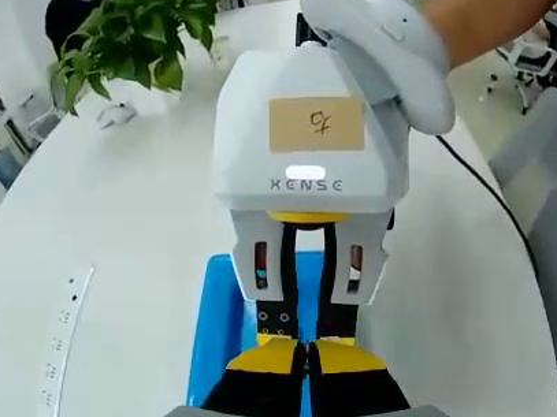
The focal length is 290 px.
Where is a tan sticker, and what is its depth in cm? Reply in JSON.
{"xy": [303, 123], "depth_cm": 7.4}
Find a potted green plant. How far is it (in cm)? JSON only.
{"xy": [129, 37], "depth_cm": 36.7}
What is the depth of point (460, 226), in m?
0.308
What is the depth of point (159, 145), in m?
0.486
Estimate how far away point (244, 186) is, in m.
0.077
